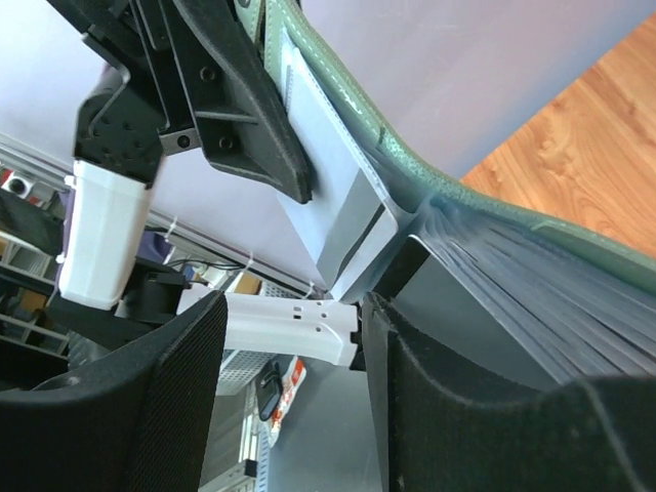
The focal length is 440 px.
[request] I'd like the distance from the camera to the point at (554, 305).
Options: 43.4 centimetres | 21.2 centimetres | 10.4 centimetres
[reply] 10.4 centimetres
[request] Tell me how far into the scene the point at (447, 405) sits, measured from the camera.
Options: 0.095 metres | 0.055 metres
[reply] 0.055 metres
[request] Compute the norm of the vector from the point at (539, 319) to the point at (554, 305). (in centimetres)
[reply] 0.4 centimetres
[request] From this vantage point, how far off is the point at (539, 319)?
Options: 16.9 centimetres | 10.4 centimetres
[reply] 10.4 centimetres
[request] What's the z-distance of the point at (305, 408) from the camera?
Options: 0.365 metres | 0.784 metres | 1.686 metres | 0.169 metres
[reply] 0.784 metres
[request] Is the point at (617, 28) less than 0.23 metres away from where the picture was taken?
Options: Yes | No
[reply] No
